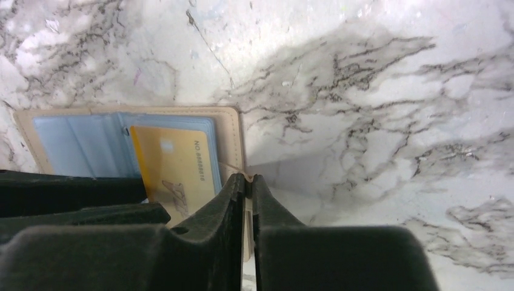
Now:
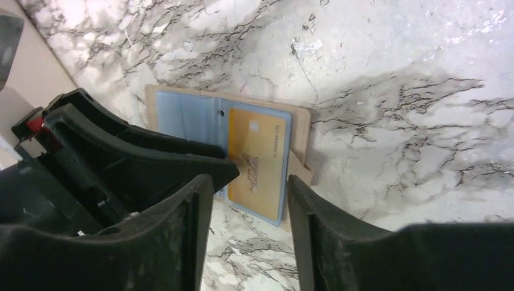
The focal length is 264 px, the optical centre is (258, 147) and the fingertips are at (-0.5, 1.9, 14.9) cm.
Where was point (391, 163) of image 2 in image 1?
[335, 157]
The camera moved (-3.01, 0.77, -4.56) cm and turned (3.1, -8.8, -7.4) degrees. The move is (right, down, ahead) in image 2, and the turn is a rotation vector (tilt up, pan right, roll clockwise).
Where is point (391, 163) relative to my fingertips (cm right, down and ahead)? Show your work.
Same point in image 1: (335, 157)
Lens distortion: small
With the camera's turn undone = (335, 157) rotated by (-3.1, 8.8, 7.4) degrees = (379, 186)
Parallax in y = 186 - 163 = 23 px
Pixels from centre = 186 - 147 = 39 px
Depth = (focal length × move down - pixels from centre × move ahead) / parallax = (264 × 0.77 - 39 × (-4.56)) / 23 = (203.28 - (-177.84)) / 23 = 381.12 / 23 = 16.6 cm
Right of the camera ≈ 8.5 cm
Down from the camera ≈ 1.1 cm
From the fingertips = (right, down, depth) - fingertips = (8.5, 1.1, 16.6) - (-0.5, 1.9, 14.9) = (9.0, -0.8, 1.7) cm
Between the fingers? no
